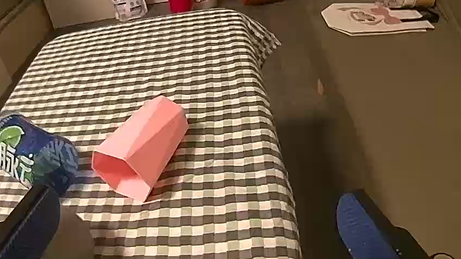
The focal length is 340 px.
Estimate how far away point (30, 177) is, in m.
0.284
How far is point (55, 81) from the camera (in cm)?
51.2
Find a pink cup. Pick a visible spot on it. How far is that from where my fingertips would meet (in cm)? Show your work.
Where the fingertips would meet: pixel (203, 182), depth ≈ 12.9 cm
Pink cup: pixel (132, 157), depth ≈ 28.0 cm
Ahead = object depth − fingertip depth = 28.0 − 12.9 = 15.1 cm
Right of the fingertips ≈ -6.0 cm
Down from the fingertips ≈ 2.1 cm
Total distance = √(ahead² + right² + down²) = √(15.1² + (-6.0)² + 2.1²) = 16.4 cm
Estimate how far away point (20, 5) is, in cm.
174.8
